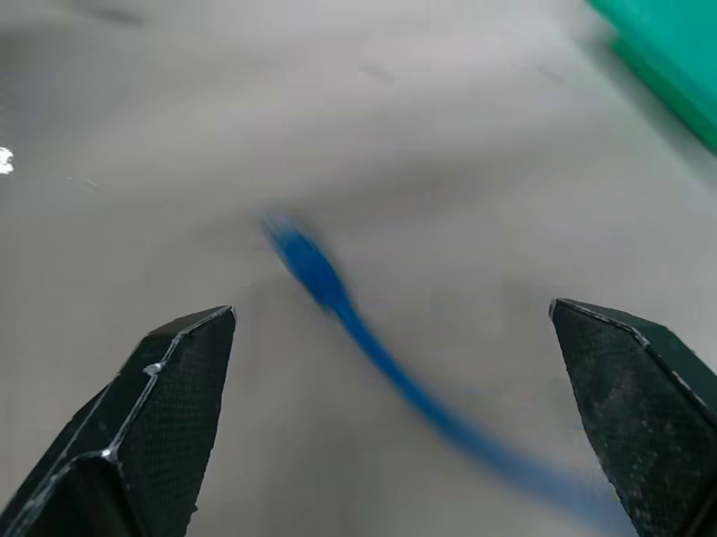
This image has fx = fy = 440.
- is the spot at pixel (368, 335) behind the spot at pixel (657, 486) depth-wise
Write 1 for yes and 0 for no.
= 1
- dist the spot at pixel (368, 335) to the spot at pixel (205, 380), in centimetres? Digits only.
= 4.8
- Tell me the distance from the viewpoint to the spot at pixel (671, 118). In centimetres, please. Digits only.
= 17.8
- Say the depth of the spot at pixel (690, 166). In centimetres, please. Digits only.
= 16.4
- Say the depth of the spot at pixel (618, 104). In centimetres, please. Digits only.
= 18.2
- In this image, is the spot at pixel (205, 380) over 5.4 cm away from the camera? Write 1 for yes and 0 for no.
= 1
